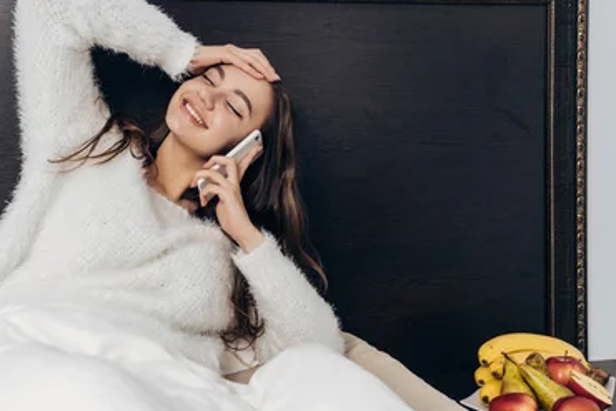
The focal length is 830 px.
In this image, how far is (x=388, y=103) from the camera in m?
2.02

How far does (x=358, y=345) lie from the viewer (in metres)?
1.82

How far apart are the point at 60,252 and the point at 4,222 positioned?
131mm

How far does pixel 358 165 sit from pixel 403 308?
0.37 metres

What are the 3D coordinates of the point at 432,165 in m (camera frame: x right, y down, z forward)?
(0.30, -0.10, 2.07)

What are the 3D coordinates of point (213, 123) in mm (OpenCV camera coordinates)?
(-191, -165, 1668)

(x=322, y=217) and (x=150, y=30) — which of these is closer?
(x=150, y=30)

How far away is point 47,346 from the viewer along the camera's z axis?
3.53ft

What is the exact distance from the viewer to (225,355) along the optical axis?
1727mm

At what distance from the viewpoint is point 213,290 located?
1677 millimetres

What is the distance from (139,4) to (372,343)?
970 millimetres

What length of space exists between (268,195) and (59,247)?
475mm

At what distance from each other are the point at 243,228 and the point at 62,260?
0.36 meters

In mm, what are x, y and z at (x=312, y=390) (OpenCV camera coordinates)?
(5, 257, 1163)

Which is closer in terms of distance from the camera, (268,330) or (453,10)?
(268,330)

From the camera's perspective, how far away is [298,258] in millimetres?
1838

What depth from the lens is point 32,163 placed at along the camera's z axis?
1.61 m

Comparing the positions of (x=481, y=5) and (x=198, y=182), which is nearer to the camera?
(x=198, y=182)

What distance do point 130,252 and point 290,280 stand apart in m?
0.32

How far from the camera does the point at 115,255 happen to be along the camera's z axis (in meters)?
1.58

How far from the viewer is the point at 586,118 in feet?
7.24
